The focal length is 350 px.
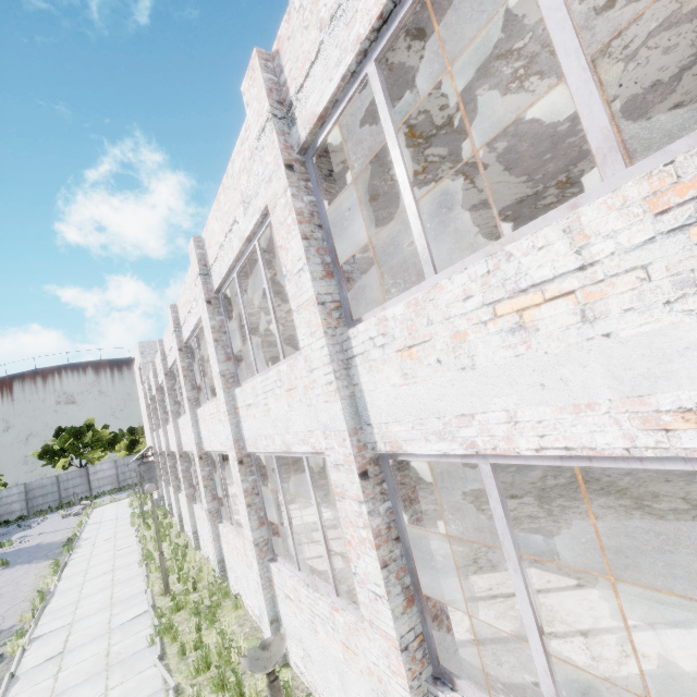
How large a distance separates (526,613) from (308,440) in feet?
9.81

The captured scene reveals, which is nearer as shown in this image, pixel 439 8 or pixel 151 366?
pixel 439 8

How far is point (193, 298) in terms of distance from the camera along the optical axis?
9.42 m

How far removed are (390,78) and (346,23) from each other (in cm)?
80

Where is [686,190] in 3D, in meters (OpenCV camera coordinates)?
(1.45, -0.68, 1.49)

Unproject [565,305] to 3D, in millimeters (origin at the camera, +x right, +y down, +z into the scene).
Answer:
(1209, -239, 1939)

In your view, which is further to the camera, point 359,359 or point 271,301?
point 271,301

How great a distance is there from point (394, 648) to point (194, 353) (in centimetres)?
1023

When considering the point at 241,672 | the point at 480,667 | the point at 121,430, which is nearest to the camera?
the point at 480,667

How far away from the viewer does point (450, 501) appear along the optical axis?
966 centimetres

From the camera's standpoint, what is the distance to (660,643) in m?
3.94

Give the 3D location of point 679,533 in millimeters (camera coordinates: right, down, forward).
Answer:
(5513, 3079, 5812)

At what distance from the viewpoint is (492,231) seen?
9023 mm

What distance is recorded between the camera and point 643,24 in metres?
3.85

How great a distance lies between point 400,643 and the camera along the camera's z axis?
3.34m

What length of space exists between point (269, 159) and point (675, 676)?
7.09 meters

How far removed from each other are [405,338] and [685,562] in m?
5.87

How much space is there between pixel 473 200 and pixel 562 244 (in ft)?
19.1

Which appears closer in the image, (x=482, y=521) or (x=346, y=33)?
(x=346, y=33)

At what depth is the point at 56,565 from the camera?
15773 millimetres

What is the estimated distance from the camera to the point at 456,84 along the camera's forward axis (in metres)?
4.04

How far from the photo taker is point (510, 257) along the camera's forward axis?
2.16 m

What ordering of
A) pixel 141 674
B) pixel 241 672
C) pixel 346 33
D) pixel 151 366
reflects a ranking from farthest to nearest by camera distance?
1. pixel 151 366
2. pixel 141 674
3. pixel 241 672
4. pixel 346 33
